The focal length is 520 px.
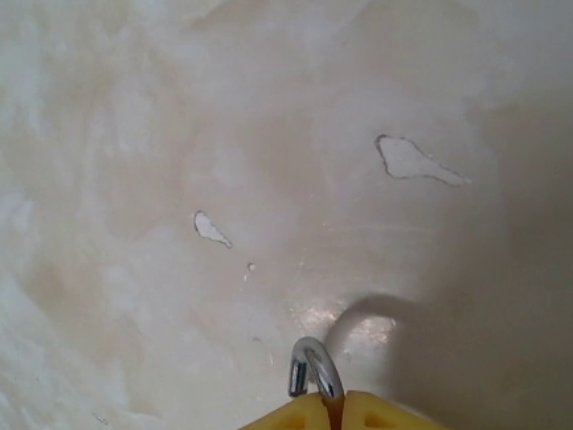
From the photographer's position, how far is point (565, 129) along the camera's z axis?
0.240ft

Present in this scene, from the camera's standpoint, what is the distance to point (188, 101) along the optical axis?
0.12m

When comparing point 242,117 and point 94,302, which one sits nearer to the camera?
point 242,117

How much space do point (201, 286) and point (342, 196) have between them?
4.6 cm

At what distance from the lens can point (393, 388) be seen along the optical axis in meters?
0.10

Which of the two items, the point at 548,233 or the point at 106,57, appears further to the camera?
the point at 106,57

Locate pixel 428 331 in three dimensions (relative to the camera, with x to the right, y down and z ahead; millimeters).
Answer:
(26, 21, 92)

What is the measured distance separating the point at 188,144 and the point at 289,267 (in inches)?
1.45

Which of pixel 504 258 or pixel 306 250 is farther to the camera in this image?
pixel 306 250

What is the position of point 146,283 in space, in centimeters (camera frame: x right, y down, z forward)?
(-3.6, 1.8, 13.9)

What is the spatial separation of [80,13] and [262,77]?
6.0 cm

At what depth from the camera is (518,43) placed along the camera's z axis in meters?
0.07

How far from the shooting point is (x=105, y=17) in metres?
0.13

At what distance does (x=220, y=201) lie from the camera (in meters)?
0.12

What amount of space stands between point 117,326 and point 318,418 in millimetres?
88

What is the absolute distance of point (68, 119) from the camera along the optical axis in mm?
146

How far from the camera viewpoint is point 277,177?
107 millimetres

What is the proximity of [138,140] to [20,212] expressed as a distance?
0.07 m

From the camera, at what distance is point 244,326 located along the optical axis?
0.12m

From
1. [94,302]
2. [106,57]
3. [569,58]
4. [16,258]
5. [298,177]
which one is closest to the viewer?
[569,58]

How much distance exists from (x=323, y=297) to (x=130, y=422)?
0.09m

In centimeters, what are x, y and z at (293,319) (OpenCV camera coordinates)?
(0.2, 2.2, 11.1)

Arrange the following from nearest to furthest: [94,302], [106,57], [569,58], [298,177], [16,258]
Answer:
1. [569,58]
2. [298,177]
3. [106,57]
4. [94,302]
5. [16,258]
